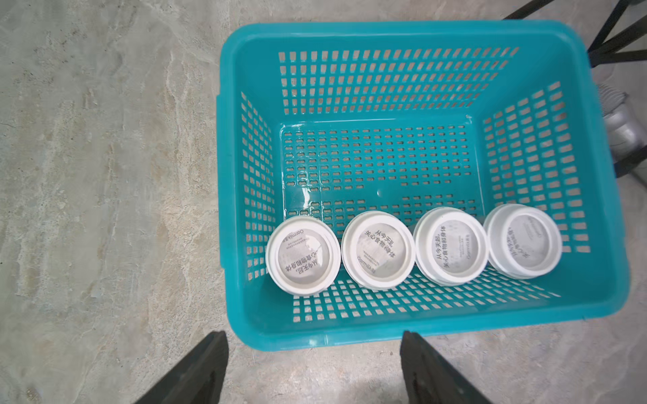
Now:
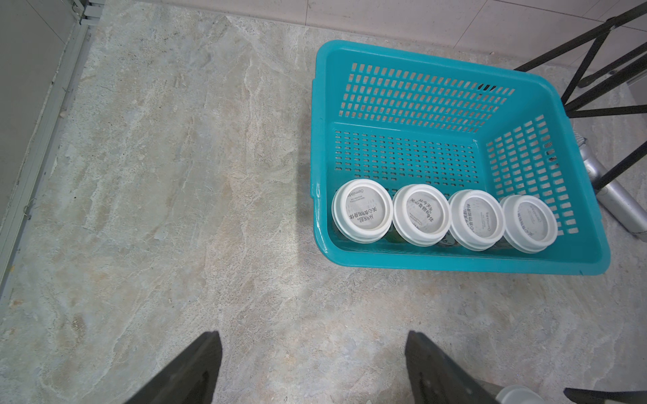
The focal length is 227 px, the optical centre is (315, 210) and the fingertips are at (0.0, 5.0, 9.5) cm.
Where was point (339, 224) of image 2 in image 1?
[274, 279]
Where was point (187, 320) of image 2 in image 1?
[138, 377]
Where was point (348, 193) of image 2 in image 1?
[283, 238]
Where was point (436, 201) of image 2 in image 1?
[397, 232]
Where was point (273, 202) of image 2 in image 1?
[216, 237]
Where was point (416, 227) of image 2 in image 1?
[369, 272]
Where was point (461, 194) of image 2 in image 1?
[432, 217]
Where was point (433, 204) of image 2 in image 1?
[394, 236]
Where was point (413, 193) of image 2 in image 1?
[367, 226]
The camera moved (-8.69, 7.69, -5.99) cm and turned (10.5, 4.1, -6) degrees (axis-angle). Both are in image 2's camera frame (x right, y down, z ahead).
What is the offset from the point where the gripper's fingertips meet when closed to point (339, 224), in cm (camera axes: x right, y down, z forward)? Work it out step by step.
Match in image 1: (274, 279)
Lens distortion: small
With the camera's turn undone = (274, 279) rotated by (-10.5, -4.1, 6) degrees = (243, 323)
Parallax in y = 323 - 224 = 99 px
Pixels from centre = 323 - 210 = 113 px
Depth = (focal length * move down - pixels from centre * move ahead) / parallax = (227 * 7.69 - 113 * (-5.99)) / 99 = (1745.63 - (-676.87)) / 99 = 2422.5 / 99 = 24.5 cm
Right of the camera = (x - centre x) * depth / focal length = (339 - 315) * 24.5 / 227 = 2.6 cm
Down from the camera = (y - centre y) * depth / focal length = (224 - 210) * 24.5 / 227 = 1.5 cm
Offset = (right, down, depth) - fingertips = (2.6, 1.5, 24.5) - (0.0, 5.0, 9.5) = (2.6, -3.5, 15.0) cm
Between the fingers? no
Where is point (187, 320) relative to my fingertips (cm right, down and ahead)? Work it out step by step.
Match in image 1: (138, 377)
Lens distortion: small
With the camera's turn undone = (138, 377) rotated by (-10.5, -4.1, 6) degrees = (51, 441)
Parallax in x = 51 - 187 = -136 px
Pixels from centre = 51 - 315 = -264 px
Depth = (focal length * move right - pixels from centre * move ahead) / parallax = (227 * (-8.69) - (-264) * (-5.99)) / (-136) = (-1972.63 - 1581.36) / (-136) = -3553.99 / (-136) = 26.1 cm
Right of the camera ≈ -14.7 cm
Down from the camera ≈ 11.8 cm
Offset = (right, down, depth) - fingertips = (-14.7, 11.8, 26.1) - (0.0, 5.0, 9.5) = (-14.7, 6.8, 16.6) cm
Between the fingers? no
